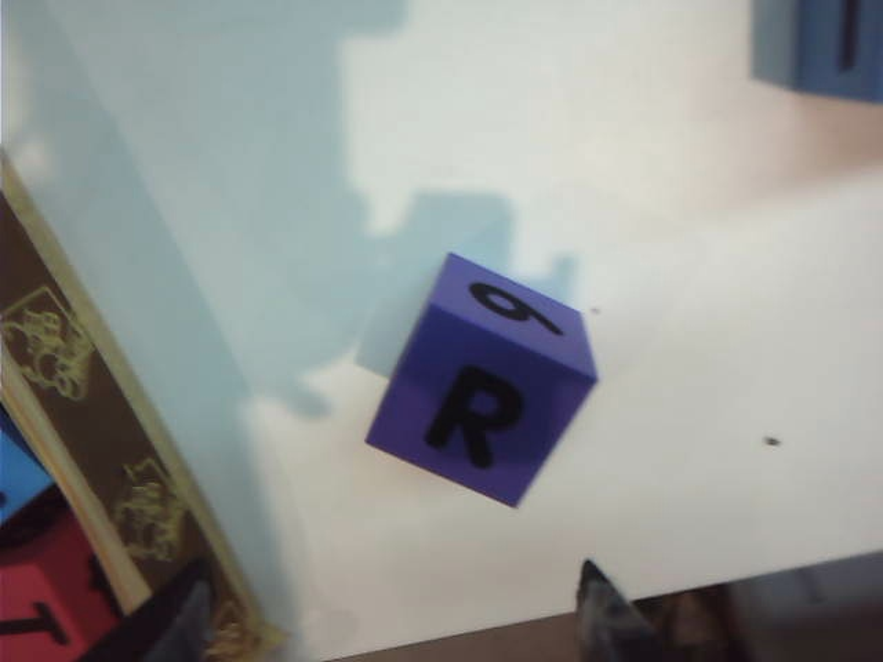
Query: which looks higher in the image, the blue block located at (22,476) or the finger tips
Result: The blue block located at (22,476).
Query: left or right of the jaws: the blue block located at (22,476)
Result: Left.
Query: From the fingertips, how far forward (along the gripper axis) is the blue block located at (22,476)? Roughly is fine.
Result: 4 in.
